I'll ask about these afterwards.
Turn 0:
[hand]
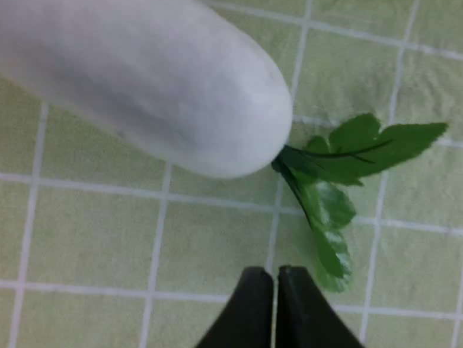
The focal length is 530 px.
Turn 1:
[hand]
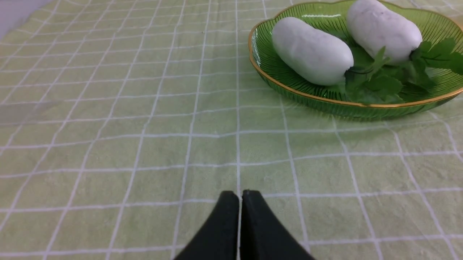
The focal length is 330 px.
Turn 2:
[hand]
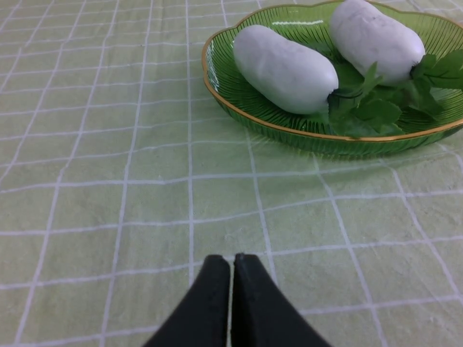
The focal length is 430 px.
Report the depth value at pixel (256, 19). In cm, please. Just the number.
45.2
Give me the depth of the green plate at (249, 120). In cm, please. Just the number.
32.9
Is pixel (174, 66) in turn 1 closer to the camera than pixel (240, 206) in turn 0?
no
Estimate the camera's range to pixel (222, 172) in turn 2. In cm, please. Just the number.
32.9
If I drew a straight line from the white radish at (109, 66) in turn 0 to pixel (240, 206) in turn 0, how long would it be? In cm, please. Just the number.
8.5
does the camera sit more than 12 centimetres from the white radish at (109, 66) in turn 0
yes
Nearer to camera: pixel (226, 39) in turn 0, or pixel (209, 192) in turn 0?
pixel (226, 39) in turn 0
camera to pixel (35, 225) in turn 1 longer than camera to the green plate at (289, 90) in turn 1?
no
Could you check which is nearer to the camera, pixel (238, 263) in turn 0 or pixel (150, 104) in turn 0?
pixel (150, 104) in turn 0
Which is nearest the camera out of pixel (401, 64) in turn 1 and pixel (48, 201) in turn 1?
pixel (48, 201) in turn 1
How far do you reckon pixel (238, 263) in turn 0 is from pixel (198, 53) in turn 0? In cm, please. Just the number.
9.5
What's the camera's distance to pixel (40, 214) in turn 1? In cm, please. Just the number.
27.0
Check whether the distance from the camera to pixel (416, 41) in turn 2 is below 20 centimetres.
no
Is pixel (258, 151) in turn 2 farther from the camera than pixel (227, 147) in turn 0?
yes
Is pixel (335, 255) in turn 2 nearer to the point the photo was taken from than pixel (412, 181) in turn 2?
yes
